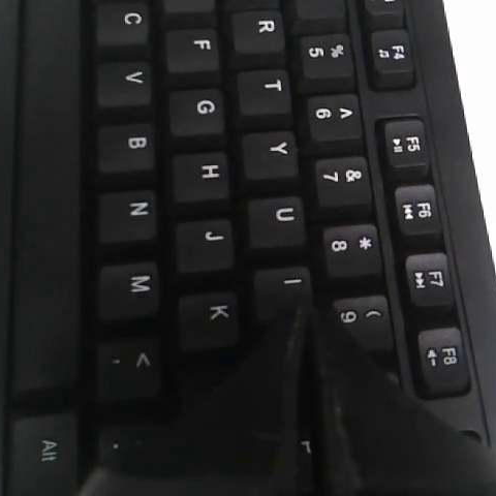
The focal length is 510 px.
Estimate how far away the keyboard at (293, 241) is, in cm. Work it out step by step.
True span ≈ 12.4 cm
Endpoints: (14, 249), (486, 236)
Span in pixels = √((486 − 14)² + (249 − 236)²) = 472 px
Depth = focal length × true span ÷ span in pixels = 510 × 12.4 ÷ 472 = 13.4 cm
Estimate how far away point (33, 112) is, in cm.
14.0
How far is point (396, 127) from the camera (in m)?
0.14
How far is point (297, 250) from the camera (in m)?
0.13
